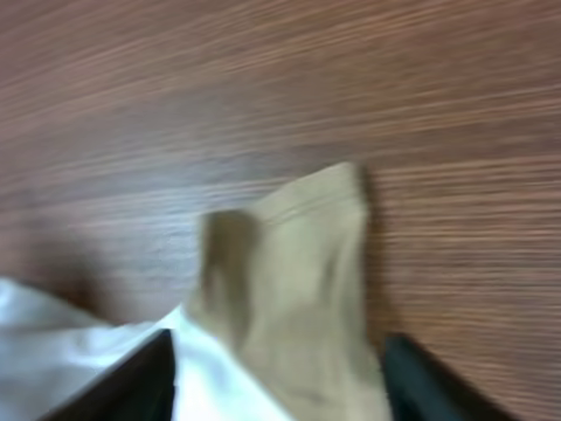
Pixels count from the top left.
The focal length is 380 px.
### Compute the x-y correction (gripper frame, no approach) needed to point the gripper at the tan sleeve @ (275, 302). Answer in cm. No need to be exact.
1 cm left, 3 cm down.

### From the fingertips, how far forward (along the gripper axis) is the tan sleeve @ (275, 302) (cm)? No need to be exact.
6 cm.

